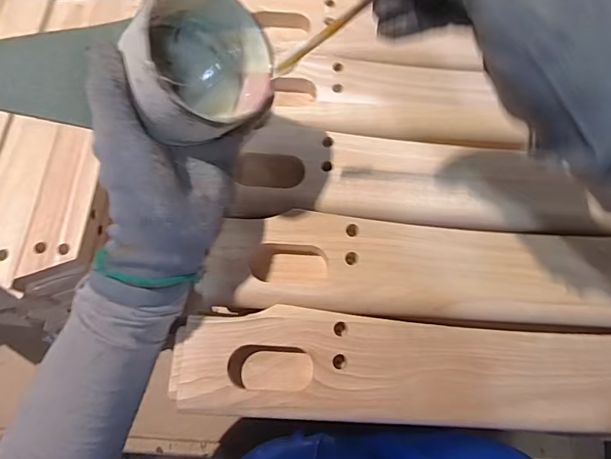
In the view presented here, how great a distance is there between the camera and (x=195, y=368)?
0.298 meters

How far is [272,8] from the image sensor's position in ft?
1.301

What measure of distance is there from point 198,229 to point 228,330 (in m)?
0.083

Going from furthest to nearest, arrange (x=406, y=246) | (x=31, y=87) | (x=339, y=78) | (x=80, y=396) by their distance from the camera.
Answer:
(x=339, y=78) → (x=406, y=246) → (x=80, y=396) → (x=31, y=87)

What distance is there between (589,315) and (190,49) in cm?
33.9

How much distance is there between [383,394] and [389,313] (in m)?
0.056

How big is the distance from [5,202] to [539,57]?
39.5 cm

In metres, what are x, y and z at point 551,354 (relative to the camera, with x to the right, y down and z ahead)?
(0.174, 0.088, 0.307)

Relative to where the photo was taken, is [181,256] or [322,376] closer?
[181,256]

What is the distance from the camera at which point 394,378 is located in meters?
0.302

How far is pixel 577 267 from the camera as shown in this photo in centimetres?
32.8

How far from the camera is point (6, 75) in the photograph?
0.731 ft

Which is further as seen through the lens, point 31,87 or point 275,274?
point 275,274

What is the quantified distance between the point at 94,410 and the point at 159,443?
0.321m

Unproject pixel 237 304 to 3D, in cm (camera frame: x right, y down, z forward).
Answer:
(-5.0, 5.5, 31.9)

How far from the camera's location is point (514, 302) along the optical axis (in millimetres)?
318

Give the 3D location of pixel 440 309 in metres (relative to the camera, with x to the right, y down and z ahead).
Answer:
(0.099, 0.058, 0.317)

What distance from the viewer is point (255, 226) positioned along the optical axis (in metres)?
0.333

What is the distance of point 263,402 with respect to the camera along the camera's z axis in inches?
11.54

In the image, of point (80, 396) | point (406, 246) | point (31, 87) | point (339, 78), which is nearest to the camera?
point (31, 87)

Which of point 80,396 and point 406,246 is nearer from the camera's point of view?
point 80,396

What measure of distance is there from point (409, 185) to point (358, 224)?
0.053 meters

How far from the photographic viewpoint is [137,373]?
0.972 ft
